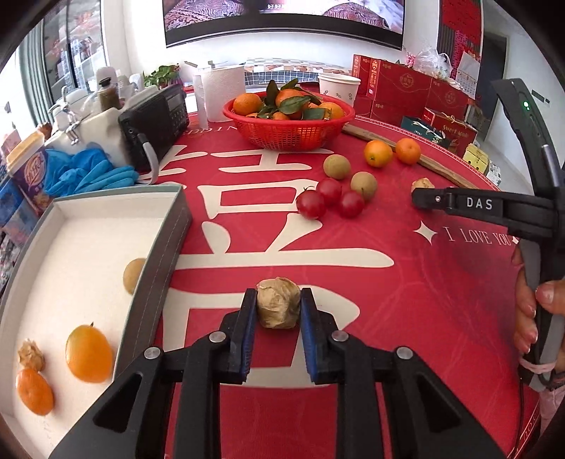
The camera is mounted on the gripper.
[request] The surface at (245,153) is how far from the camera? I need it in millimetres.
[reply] 242 mm.
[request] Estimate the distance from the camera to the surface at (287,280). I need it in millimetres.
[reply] 113 mm.
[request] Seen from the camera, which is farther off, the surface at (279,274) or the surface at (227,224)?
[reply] The surface at (227,224).
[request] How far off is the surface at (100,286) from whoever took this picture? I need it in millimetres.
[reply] 126 mm.
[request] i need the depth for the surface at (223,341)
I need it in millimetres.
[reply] 72 mm.
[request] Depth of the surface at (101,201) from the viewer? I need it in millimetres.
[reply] 157 mm.
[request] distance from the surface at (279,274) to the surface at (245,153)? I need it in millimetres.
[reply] 167 mm.
